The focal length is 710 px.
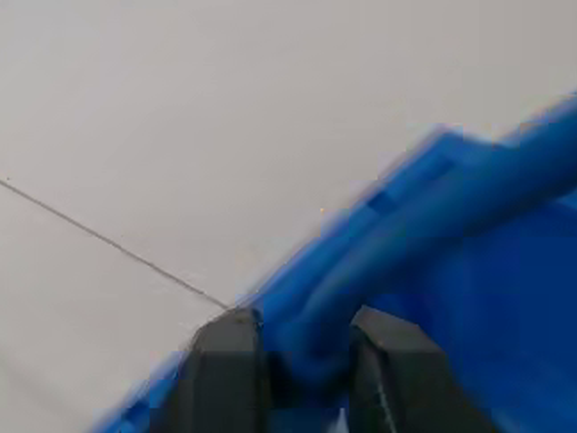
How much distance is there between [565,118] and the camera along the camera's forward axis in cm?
5.8

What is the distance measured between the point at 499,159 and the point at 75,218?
342 mm

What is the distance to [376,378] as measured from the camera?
2.98 inches

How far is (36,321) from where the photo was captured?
12.77 inches

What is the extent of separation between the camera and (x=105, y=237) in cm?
35.7

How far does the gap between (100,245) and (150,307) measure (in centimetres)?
5.9

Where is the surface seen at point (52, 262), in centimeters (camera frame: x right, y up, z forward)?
(-12.2, -2.4, 35.3)

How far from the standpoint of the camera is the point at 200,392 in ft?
0.237

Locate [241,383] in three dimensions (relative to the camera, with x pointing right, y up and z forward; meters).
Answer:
(-0.005, -0.018, 0.074)

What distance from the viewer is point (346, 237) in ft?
0.566

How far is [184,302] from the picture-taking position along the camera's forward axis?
0.308 m

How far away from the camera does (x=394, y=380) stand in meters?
0.074

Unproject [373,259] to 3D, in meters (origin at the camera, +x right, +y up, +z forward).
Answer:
(0.008, -0.004, 0.068)

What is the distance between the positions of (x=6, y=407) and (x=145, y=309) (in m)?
0.074

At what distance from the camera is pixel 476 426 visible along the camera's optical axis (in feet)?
0.226
